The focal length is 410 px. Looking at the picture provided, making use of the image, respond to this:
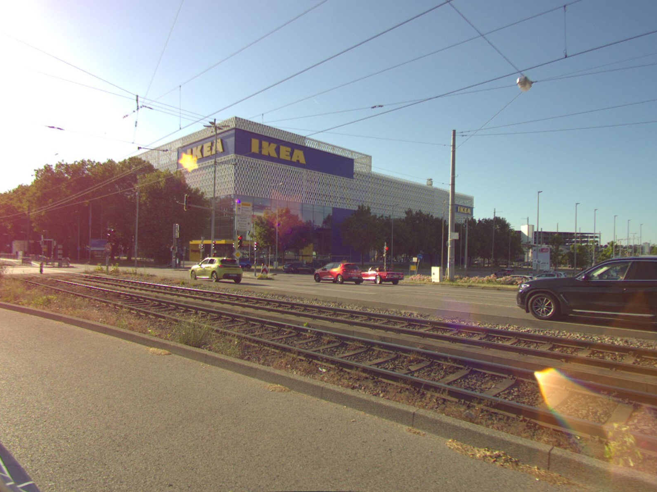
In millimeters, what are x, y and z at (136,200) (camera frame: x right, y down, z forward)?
(-34110, -7902, 71761)

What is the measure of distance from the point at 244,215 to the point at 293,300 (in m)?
22.1

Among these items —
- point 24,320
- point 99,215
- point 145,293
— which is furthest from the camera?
point 99,215

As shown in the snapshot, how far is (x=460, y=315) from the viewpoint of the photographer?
11190 millimetres

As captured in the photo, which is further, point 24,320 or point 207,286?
point 207,286

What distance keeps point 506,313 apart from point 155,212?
219 ft

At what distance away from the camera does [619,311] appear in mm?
9820

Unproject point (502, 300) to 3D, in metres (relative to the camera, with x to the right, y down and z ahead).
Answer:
(6.45, 1.97, 15.42)

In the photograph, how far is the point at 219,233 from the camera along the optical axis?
40.2 meters

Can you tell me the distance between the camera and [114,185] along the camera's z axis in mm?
78699

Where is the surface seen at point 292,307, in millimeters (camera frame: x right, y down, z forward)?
(-1154, 1927, 13154)

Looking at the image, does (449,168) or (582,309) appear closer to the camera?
(582,309)

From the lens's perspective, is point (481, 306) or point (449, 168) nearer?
point (481, 306)

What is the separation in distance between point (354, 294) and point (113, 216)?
238 ft

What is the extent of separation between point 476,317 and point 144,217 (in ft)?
231

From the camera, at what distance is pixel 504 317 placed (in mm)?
10409

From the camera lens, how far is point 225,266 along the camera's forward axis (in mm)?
23127

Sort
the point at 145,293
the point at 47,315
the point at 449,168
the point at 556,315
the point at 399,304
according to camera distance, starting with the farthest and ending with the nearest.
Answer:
1. the point at 449,168
2. the point at 145,293
3. the point at 399,304
4. the point at 556,315
5. the point at 47,315

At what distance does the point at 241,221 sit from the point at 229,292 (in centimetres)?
1850

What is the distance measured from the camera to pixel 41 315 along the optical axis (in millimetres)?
8652

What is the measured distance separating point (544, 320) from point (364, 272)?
71.0ft

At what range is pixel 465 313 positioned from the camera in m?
11.1

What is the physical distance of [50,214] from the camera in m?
77.4
